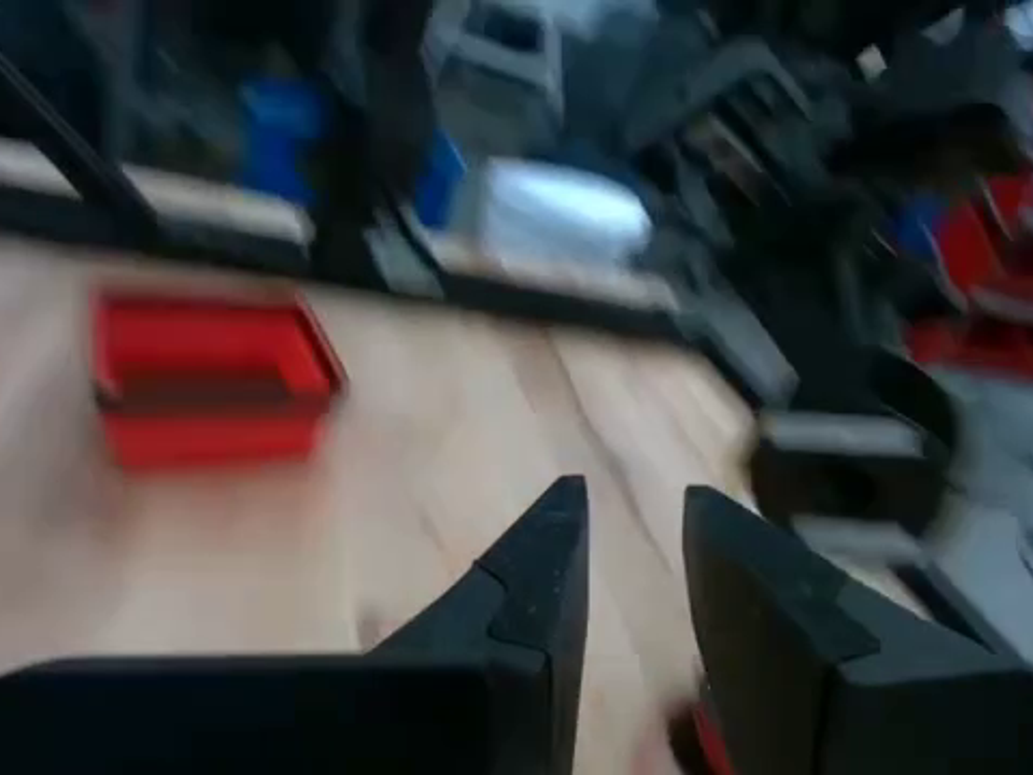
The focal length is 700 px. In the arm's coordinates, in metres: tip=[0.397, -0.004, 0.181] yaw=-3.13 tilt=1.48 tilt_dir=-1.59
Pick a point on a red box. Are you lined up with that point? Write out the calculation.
Red box: pixel (209, 377)
Where the gripper would land, going straight down: below the image
Error right in the image ≈ -0.188 m
Error up in the image ≈ 0.282 m
Image right, in the arm's axes = (cos(yaw), sin(yaw)) = (cos(-3.13), sin(-3.13)) = (-1.000, -0.012)
Image up, in the arm's axes = (-sin(yaw), cos(yaw)) = (0.012, -1.000)
Move = error right * image right + error up * image up = -0.188 * (-1.000, -0.012) + 0.282 * (0.012, -1.000) = (0.191, -0.280) m
Target = tip + move = (0.397, -0.004) + (0.191, -0.280) = (0.588, -0.284) m
Distance to move = sqrt(0.191^2 + (-0.280)^2) = 0.339 m
Lined up (within 0.02 m)? 0.339 >= 0.02, so no
